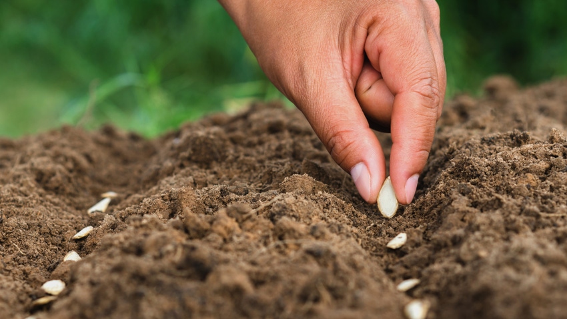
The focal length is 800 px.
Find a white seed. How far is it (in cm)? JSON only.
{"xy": [387, 199], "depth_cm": 32.1}
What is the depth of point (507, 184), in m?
0.30
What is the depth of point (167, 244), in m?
0.27
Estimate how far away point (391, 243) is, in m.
0.29
